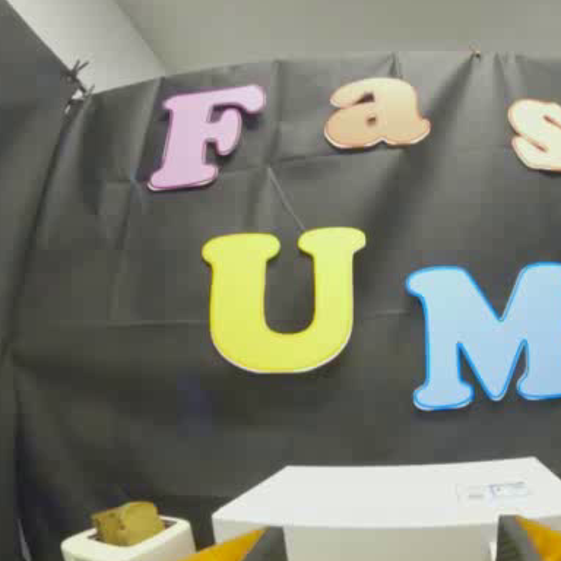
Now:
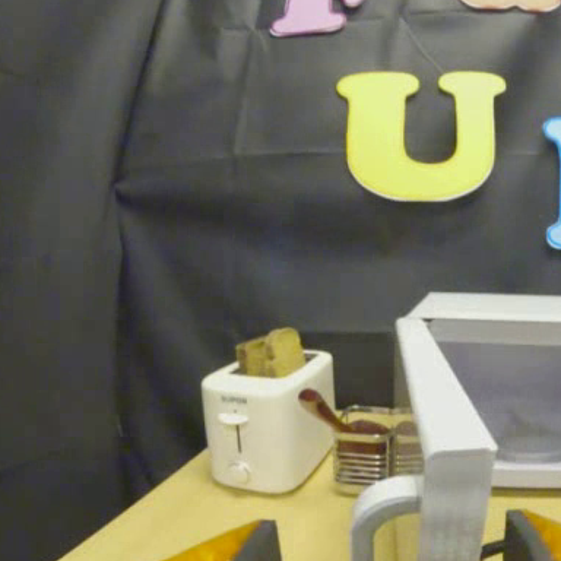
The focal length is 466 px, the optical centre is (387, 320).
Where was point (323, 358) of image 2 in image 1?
[180, 525]
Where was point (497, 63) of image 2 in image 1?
[361, 212]
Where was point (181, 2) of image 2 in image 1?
[75, 144]
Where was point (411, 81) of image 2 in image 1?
[272, 242]
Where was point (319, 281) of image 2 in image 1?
[190, 448]
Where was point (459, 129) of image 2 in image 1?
[317, 294]
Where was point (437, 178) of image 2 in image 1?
[296, 349]
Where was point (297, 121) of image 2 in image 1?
[168, 287]
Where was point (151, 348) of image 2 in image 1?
[50, 500]
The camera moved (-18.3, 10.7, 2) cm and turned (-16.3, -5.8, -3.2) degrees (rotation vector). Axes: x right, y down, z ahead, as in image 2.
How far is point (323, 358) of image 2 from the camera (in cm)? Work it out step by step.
Same point in image 1: (180, 525)
Lens distortion: too large to triangulate
Estimated depth ~ 71.8 cm
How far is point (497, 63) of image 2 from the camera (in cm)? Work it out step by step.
Same point in image 1: (361, 212)
Lens distortion: too large to triangulate
Estimated depth ~ 85.3 cm
